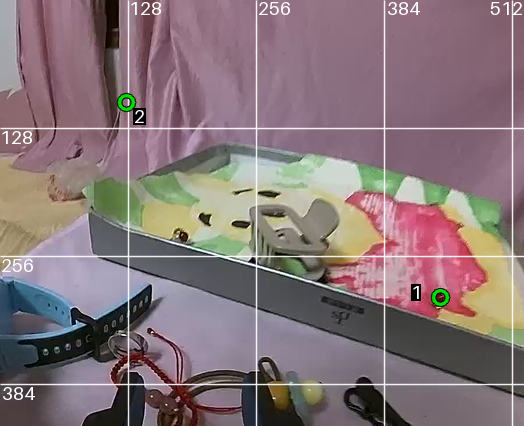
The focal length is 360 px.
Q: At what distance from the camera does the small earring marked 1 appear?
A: 23.2cm.
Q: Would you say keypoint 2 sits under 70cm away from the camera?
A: No.
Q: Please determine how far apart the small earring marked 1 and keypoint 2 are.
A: 109.0cm.
